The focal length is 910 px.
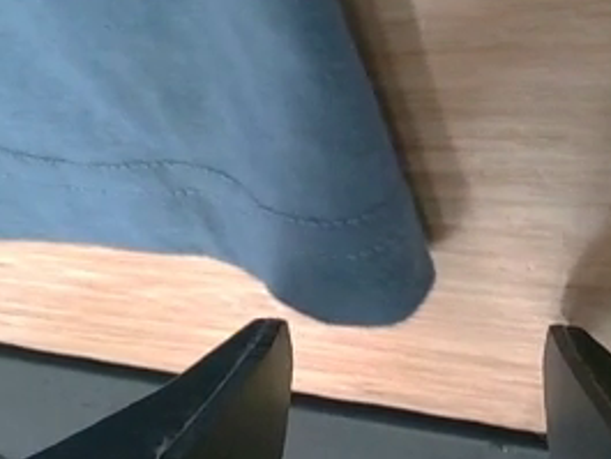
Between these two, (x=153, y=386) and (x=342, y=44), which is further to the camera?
(x=153, y=386)

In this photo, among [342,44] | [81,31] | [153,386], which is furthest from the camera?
[153,386]

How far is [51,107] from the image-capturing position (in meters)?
0.158

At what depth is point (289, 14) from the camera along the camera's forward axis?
11.5 centimetres

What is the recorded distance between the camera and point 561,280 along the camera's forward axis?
0.461ft

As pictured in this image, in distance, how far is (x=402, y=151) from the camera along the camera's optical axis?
13.6cm

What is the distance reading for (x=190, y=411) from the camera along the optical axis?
0.100 metres

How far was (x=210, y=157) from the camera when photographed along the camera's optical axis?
147 millimetres

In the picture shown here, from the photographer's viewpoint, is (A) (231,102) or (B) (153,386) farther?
(B) (153,386)

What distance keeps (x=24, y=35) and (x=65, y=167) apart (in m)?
0.029

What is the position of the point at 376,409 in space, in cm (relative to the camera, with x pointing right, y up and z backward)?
(1.6, -3.9, -19.8)

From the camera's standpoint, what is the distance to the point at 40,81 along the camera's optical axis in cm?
15.5

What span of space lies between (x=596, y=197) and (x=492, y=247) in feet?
0.074

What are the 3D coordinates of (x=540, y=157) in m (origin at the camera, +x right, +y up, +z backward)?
(0.033, 0.010, -0.124)

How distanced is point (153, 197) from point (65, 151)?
1.8 centimetres

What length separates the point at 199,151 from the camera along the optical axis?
0.147 meters

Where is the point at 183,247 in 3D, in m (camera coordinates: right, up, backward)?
(-0.022, -0.003, -0.175)

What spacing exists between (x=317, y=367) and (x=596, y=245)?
3.23 inches

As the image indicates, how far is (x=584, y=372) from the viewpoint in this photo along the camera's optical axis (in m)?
0.109

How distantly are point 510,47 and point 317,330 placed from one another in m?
0.087

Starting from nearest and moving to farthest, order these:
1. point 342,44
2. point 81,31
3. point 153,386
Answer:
point 342,44 < point 81,31 < point 153,386

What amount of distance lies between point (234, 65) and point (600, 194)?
5.4 cm
